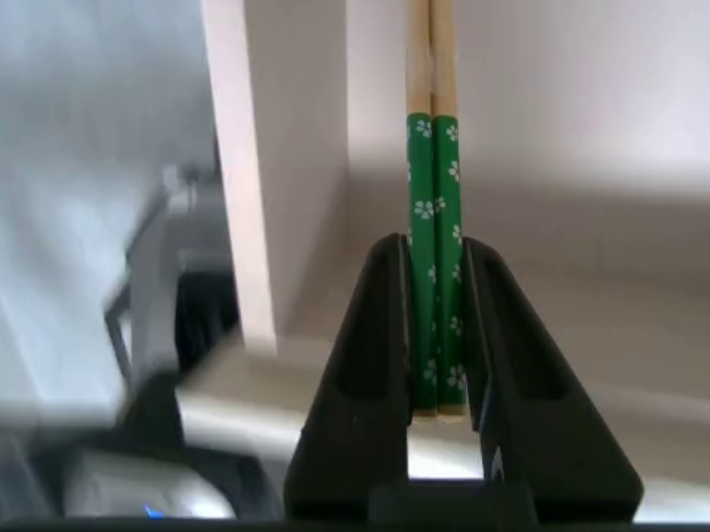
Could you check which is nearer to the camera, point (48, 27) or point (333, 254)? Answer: Point (333, 254).
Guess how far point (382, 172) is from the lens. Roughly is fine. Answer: 34 centimetres.
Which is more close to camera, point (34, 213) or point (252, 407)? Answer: Point (252, 407).
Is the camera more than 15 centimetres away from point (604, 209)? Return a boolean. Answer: True
